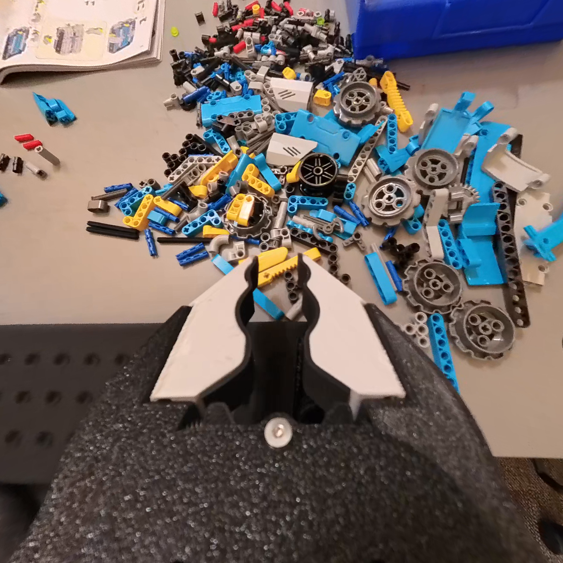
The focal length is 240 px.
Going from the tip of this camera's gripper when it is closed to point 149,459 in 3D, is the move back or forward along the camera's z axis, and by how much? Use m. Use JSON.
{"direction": "back", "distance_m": 0.105}

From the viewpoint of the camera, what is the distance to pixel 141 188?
21.2cm

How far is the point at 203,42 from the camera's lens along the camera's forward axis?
247 mm

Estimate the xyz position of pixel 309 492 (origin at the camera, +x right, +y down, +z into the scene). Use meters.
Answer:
(0.005, 0.038, 0.043)

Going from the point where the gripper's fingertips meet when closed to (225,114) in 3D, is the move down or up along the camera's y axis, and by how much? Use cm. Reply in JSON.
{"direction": "up", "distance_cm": 13.9}

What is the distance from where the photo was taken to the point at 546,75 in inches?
8.23

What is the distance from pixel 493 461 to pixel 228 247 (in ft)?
0.594

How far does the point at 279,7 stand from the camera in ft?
0.820

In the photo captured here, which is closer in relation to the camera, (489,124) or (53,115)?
(489,124)

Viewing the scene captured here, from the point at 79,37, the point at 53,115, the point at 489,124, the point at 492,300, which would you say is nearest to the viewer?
the point at 492,300

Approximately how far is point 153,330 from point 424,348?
189 millimetres

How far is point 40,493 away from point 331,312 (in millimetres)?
225

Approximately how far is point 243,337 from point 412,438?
53 mm

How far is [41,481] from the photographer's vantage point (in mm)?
142

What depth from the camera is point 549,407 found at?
150 millimetres

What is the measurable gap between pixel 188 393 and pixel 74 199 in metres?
0.248

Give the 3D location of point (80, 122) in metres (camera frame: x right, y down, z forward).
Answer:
(-0.202, -0.160, 0.237)

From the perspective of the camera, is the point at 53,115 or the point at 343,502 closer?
the point at 343,502

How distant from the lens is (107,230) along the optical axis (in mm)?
200

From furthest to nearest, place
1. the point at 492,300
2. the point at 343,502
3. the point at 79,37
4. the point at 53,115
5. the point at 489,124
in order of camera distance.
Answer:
1. the point at 79,37
2. the point at 53,115
3. the point at 489,124
4. the point at 492,300
5. the point at 343,502

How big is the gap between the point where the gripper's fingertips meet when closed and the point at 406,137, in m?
0.164

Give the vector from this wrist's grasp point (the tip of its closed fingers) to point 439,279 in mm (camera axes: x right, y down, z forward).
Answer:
(115, 14, 18)

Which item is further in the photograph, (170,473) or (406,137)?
(406,137)

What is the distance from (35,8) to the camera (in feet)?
0.864

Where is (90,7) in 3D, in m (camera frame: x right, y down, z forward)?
(-0.219, -0.313, 0.270)

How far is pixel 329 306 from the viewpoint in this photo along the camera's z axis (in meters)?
0.093

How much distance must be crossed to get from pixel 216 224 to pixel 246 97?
131mm
